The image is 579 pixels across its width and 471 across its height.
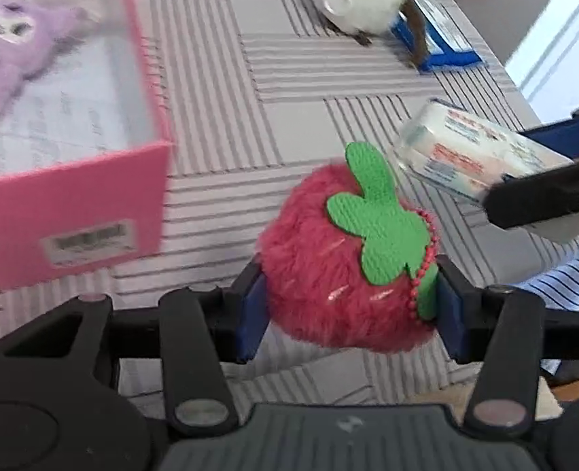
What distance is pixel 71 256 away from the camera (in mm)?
255

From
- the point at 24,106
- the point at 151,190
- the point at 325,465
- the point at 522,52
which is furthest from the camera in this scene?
the point at 522,52

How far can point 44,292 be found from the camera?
26.9cm

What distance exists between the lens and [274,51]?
16.09 inches

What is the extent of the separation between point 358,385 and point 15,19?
332 millimetres

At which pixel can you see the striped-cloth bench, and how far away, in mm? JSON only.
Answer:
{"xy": [276, 68], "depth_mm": 400}

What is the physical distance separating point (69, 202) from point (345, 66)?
0.29 metres

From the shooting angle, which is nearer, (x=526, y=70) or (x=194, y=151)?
(x=194, y=151)

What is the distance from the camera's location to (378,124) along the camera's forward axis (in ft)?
1.30

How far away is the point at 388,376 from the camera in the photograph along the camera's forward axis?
298mm

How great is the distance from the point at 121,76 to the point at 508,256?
306 millimetres

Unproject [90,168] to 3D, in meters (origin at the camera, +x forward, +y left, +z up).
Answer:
(0.195, 0.082, 0.025)

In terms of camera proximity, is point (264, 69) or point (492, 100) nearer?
point (264, 69)

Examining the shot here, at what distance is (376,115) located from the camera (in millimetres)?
402

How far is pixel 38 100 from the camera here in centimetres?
32.2

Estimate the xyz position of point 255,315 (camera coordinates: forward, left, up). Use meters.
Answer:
(0.128, 0.009, -0.020)

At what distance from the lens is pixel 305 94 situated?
0.39m

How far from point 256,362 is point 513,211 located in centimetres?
17.3
